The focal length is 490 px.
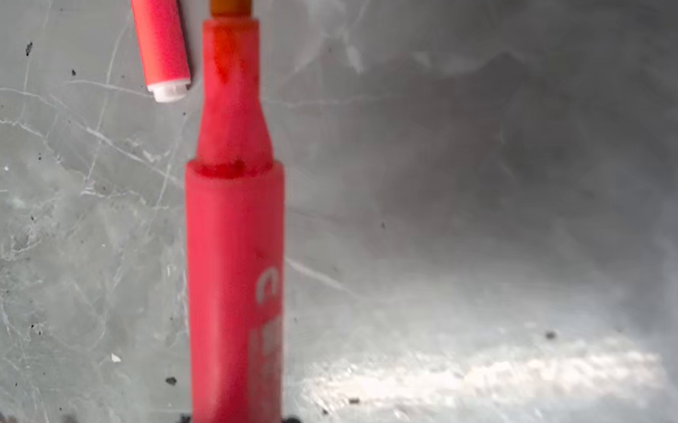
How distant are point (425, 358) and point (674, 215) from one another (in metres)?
0.069

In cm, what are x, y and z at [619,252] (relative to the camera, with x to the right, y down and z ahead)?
(6.2, 0.8, 13.0)

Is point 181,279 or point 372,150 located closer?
point 372,150

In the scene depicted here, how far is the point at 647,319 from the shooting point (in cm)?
13.2

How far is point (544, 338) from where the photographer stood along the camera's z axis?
141 millimetres

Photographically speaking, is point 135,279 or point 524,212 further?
point 135,279

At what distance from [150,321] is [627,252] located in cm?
16.7

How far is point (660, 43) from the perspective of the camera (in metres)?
0.116

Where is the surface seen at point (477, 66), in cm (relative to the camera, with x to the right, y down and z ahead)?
(3.3, -3.5, 13.0)

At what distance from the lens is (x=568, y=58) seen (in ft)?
0.402

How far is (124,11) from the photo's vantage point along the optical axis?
16.7 cm

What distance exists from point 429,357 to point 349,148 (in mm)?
62

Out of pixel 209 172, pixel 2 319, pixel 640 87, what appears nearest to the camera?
pixel 209 172

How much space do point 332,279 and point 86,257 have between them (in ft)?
0.409

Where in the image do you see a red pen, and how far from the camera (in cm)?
(236, 238), 6.4 cm

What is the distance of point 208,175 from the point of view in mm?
62

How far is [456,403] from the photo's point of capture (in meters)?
0.156

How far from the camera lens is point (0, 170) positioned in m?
0.225
